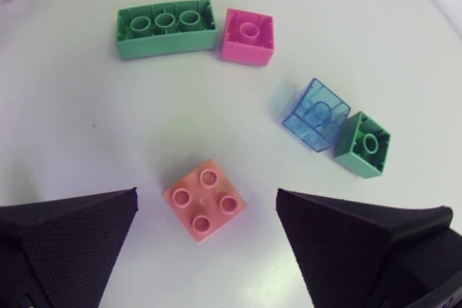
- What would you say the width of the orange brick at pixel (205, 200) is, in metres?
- 0.030 metres
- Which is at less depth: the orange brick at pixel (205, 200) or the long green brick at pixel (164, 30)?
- the orange brick
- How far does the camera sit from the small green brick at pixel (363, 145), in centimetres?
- 12.4 centimetres
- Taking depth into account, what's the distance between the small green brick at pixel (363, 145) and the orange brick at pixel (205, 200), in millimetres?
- 102 millimetres
